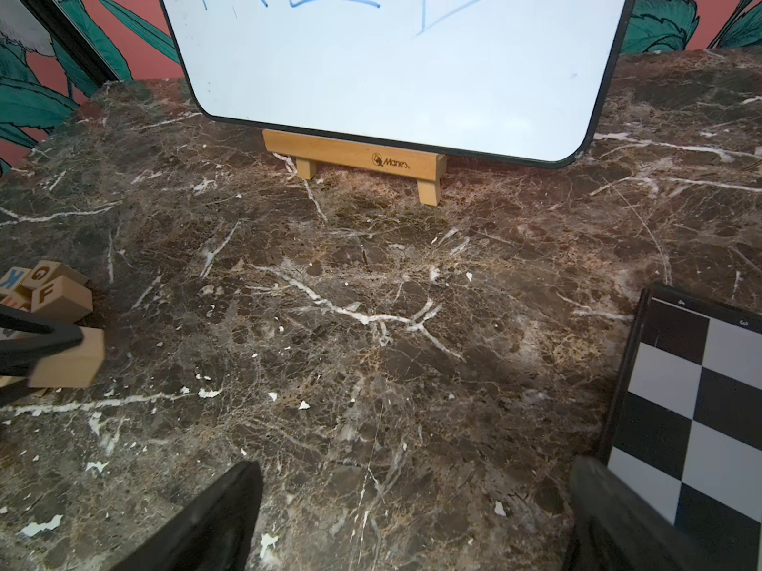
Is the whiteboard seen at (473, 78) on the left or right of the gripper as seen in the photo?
right

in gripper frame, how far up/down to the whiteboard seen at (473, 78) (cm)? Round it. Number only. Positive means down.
-12

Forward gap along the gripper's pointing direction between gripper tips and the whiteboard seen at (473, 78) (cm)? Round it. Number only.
23

